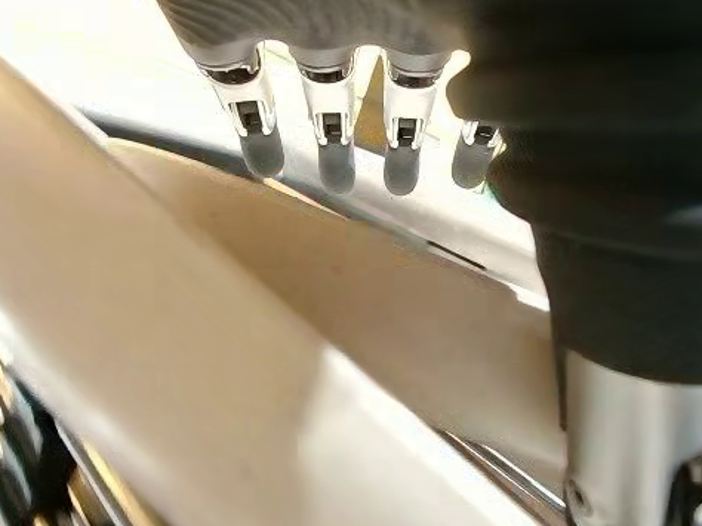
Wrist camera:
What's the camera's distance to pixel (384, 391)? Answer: 7.9 cm
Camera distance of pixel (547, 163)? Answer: 6.6 cm
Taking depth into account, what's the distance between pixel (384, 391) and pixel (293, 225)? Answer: 5.1 cm
